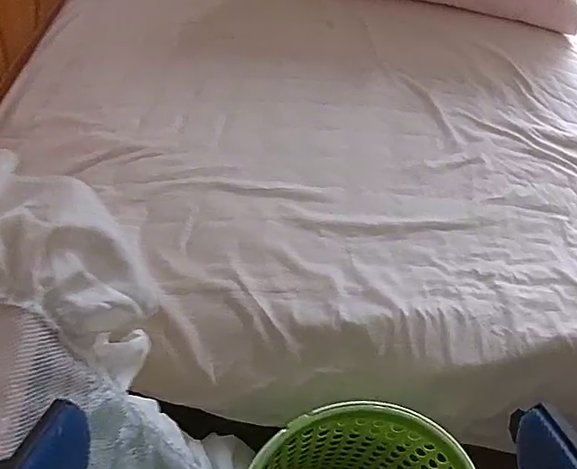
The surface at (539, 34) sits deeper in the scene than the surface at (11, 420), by 89.5 cm.
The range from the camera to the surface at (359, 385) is 62.2 cm.
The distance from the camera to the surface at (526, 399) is 64.8 cm.
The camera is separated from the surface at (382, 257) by 70.0 cm.
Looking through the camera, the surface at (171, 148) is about 78.9 cm away.
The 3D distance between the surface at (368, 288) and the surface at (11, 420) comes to 49.5 cm.
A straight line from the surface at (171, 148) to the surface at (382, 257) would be 35.4 cm long.
